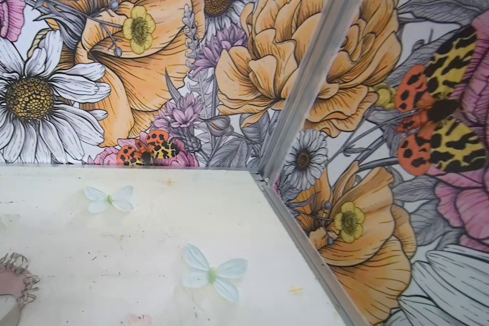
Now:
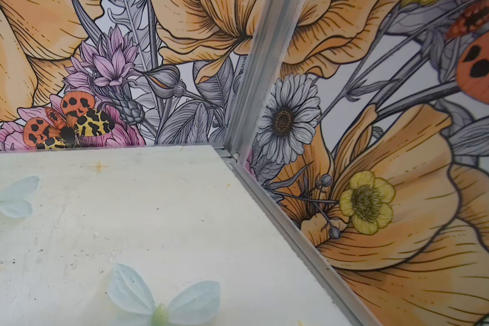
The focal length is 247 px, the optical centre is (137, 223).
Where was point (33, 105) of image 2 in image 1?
[127, 137]
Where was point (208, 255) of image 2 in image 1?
[241, 244]
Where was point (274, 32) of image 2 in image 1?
[301, 98]
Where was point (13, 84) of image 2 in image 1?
[118, 124]
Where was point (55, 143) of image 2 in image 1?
[136, 161]
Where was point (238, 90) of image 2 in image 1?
[272, 133]
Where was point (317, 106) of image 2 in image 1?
[325, 154]
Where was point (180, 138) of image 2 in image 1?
[225, 163]
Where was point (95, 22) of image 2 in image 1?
[178, 90]
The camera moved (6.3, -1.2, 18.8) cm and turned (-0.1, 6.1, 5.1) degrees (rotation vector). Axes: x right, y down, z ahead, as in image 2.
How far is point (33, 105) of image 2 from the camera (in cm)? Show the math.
Match in image 1: (127, 137)
Lens distortion: small, but non-square pixels can throw off triangulation
Depth: about 38.8 cm
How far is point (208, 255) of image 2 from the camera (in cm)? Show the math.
Match in image 1: (241, 244)
Lens distortion: small
With the camera's turn undone = (241, 244) rotated by (0.1, -6.1, -5.1) degrees = (213, 235)
Parallax in y = 235 - 255 = -20 px
Pixels from centre = 235 - 223 = 12 px
Depth = (focal length * move down - pixels from centre * move ahead) / parallax = (247 * (-1.2) - 12 * 18.8) / (-20) = (-296.4 - 225.6) / (-20) = -522 / (-20) = 26.1 cm
